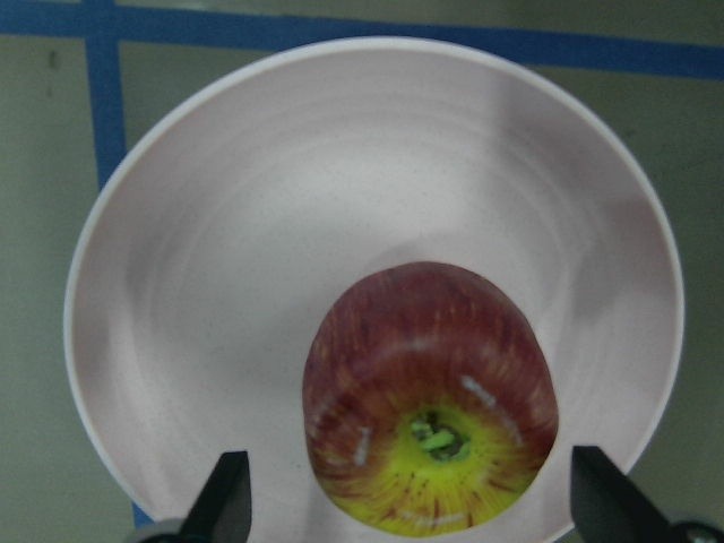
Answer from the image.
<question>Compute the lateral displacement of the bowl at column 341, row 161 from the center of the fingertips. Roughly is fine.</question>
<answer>Maybe 2 centimetres left.</answer>
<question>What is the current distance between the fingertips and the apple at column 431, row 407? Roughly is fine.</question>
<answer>approx 4 centimetres</answer>
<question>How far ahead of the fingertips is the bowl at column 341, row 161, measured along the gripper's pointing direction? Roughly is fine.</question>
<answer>Around 2 centimetres forward.</answer>
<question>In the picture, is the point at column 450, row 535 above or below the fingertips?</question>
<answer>The point at column 450, row 535 appears below the fingertips in the picture.</answer>
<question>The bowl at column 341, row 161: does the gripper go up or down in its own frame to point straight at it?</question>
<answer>Go up.</answer>
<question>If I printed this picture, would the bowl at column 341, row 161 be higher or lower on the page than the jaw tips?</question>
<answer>The bowl at column 341, row 161 is higher in the picture.</answer>
